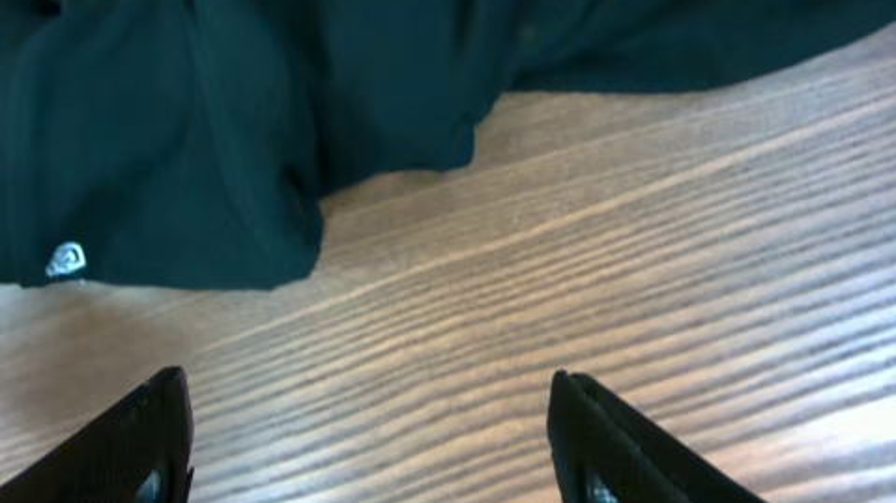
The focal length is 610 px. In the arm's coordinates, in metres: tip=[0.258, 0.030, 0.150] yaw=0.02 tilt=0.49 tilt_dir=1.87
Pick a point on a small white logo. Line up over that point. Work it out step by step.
Small white logo: pixel (66, 262)
Spot straight below the gripper: (440, 274)
Gap right in the picture ≈ -0.151 m
Gap up in the picture ≈ 0.005 m
Picture right, in the arm's axes = (cos(yaw), sin(yaw)) = (cos(0.02), sin(0.02)) = (1.000, 0.020)
Picture up, in the arm's axes = (-sin(yaw), cos(yaw)) = (-0.020, 1.000)
Move = gap right × picture right + gap up × picture up = -0.151 × (1.000, 0.020) + 0.005 × (-0.020, 1.000) = (-0.151, 0.002) m
Goal = tip + move = (0.258, 0.030) + (-0.151, 0.002) = (0.107, 0.032) m
Distance to move = √((-0.151)² + 0.002²) = 0.151 m
Lined up before moving (within 0.02 m)? 0.151 ≥ 0.02, so no
